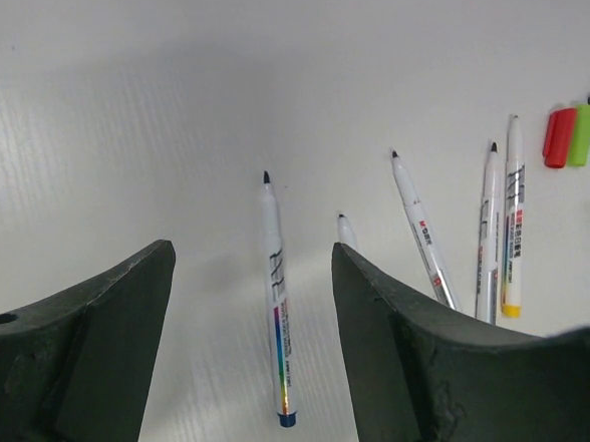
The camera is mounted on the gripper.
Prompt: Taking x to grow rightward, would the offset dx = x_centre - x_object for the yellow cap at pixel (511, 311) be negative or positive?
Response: negative

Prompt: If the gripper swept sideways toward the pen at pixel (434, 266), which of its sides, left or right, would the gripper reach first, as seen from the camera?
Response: left

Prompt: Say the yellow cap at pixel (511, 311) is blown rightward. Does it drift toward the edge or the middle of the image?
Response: the edge

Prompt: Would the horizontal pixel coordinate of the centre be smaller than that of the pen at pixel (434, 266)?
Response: yes

